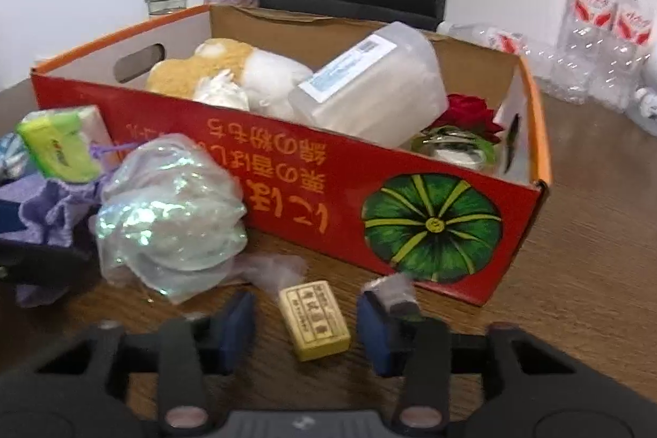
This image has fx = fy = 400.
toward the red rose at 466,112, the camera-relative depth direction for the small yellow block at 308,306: farther
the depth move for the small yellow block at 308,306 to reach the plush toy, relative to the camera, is farther
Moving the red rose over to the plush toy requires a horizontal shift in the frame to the left.
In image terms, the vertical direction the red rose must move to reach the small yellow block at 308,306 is down.
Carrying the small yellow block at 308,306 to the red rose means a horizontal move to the right in the frame.
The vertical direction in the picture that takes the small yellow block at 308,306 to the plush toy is up.
